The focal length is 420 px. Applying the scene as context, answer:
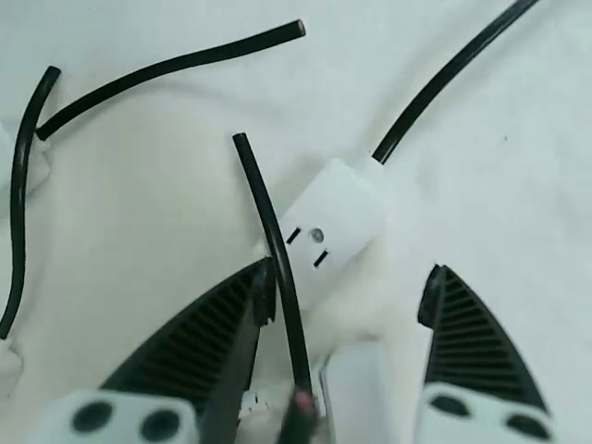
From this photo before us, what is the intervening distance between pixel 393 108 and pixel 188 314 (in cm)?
10.6

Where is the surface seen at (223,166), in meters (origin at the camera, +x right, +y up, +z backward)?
(-0.028, 0.021, -0.176)

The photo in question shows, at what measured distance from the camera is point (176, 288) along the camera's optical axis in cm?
18.5

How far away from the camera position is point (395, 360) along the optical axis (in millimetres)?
162

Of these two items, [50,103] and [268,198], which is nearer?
[268,198]

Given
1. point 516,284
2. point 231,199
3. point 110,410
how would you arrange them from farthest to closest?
point 231,199, point 516,284, point 110,410

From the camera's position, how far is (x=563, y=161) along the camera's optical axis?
146mm

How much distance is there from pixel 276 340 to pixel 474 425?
4.29 inches

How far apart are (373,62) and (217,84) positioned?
6.4cm

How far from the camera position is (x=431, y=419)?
73 millimetres

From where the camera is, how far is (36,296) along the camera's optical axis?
20.3 centimetres

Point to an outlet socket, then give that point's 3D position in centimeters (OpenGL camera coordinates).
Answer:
(333, 217), at (1.6, -0.1, -15.5)

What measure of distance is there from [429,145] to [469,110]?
1.8 cm

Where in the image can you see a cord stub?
[269, 232]

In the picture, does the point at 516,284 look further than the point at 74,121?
No

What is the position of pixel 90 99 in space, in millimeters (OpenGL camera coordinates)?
(-90, 52, -189)

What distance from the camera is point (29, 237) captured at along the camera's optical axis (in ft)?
0.669

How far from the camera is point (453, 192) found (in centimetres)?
15.5

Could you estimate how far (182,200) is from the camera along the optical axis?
18.2 centimetres
